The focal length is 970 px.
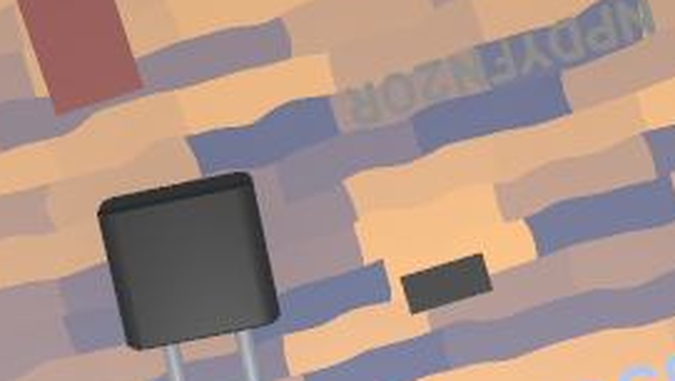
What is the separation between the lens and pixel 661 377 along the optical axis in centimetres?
27.9

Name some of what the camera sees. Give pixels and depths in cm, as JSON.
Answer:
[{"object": "plug", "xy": [190, 270], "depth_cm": 23.9}]

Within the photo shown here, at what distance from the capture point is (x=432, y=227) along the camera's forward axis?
0.860ft

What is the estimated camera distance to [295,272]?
26.0cm

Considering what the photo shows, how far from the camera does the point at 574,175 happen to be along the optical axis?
0.867 feet

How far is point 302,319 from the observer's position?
0.862 feet

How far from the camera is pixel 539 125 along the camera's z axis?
10.24 inches
